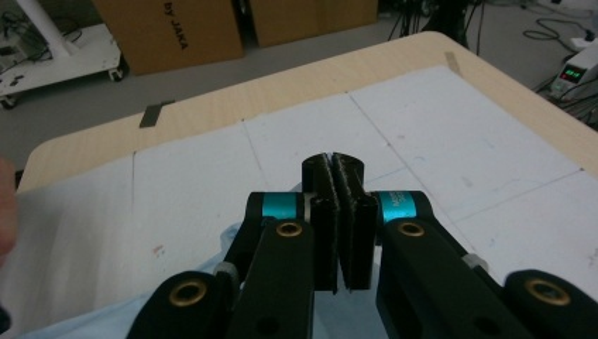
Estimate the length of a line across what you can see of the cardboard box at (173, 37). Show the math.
Actual size ≈ 62.2 cm
Edge pixels: (114, 37), (239, 37)
Apparent size = 239 - 114 = 125 px
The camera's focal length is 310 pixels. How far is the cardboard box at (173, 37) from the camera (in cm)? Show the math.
Distance from the camera = focal length * actual size / apparent size = 310 * 62.2 / 125 = 154.3 cm
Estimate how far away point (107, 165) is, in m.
0.323
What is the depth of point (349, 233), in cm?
8.2
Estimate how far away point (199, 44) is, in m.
1.656
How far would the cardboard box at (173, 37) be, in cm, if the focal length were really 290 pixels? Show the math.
Distance from the camera = focal length * actual size / apparent size = 290 * 62.2 / 125 = 144.3 cm
